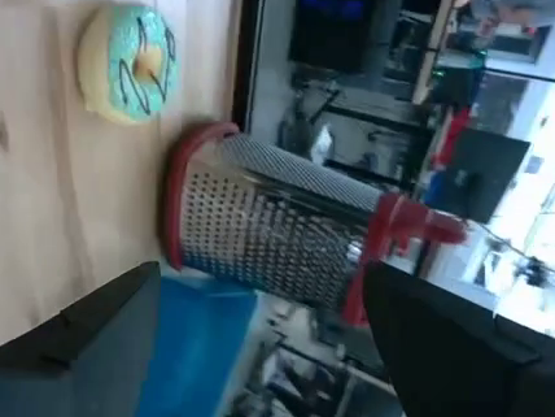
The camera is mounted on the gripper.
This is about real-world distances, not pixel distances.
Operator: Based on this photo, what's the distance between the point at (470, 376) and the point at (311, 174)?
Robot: Best guess: 31.3 cm.
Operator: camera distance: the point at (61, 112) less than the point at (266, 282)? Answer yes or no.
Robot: yes
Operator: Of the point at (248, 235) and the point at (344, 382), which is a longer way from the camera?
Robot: The point at (344, 382) is further.
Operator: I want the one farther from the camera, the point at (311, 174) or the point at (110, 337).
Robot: The point at (311, 174), by depth.
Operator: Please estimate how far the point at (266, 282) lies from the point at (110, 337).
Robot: Approximately 32.1 cm.
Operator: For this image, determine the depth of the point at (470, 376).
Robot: 7.1 cm or so.
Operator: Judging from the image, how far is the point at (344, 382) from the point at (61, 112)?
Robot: Looks like 428.4 cm.
